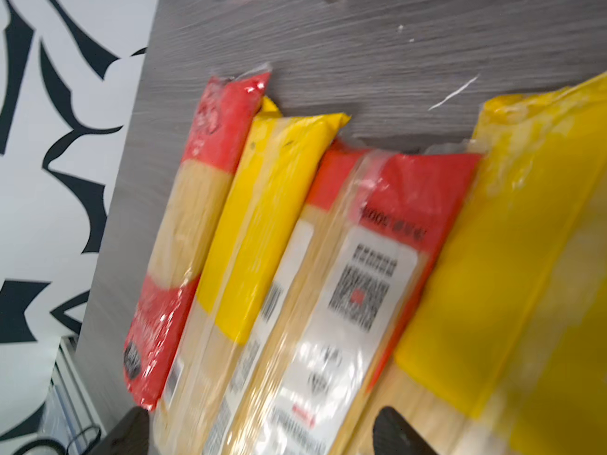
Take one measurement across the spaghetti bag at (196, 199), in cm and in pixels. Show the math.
Real span ≈ 27.0 cm
Edges: (130, 392), (238, 78)
Span in the image = √((238 − 130)² + (392 − 78)²) = 332 px
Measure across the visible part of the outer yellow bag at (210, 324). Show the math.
Real span ≈ 25.9 cm
Edges: (157, 447), (302, 117)
Span in the image = √((302 − 157)² + (447 − 117)²) = 360 px
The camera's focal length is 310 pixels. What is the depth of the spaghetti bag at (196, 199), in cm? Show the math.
Distance from the camera = focal length × real span ÷ span in the image = 310 × 27.0 ÷ 332 = 25.2 cm
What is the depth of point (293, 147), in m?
0.195
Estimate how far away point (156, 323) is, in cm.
27.0
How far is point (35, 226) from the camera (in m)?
0.468
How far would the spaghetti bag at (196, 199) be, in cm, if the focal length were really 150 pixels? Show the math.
Distance from the camera = focal length × real span ÷ span in the image = 150 × 27.0 ÷ 332 = 12.2 cm
